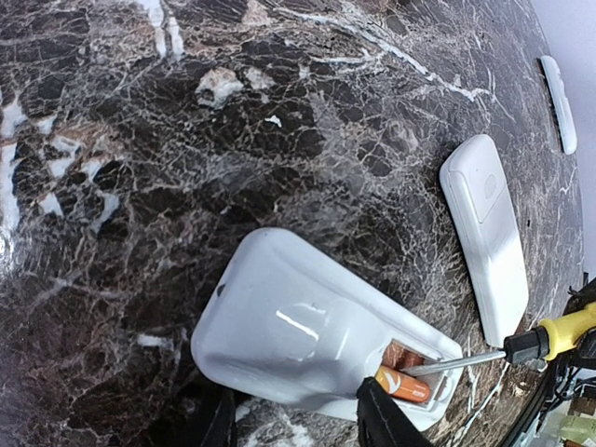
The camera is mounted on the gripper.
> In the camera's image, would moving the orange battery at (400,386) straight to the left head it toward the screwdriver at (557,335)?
No
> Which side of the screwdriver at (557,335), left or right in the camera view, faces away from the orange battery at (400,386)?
Right
